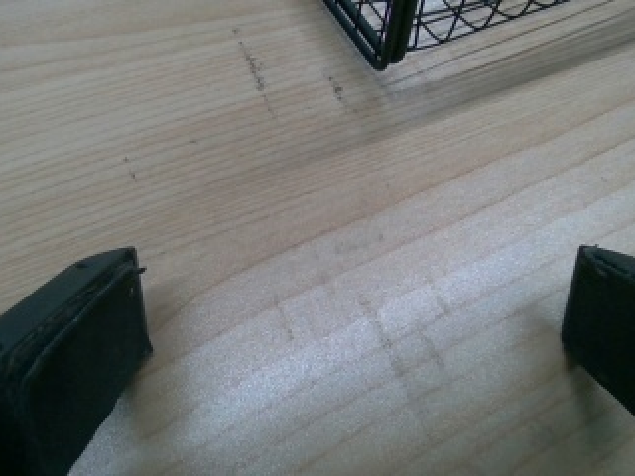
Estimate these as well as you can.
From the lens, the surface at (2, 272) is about 11.0 cm away.
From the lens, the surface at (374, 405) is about 9.9 cm away.
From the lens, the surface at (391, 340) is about 10.5 cm away.
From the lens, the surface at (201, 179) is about 12.4 cm away.
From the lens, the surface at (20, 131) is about 13.2 cm away.
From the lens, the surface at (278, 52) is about 14.7 cm away.
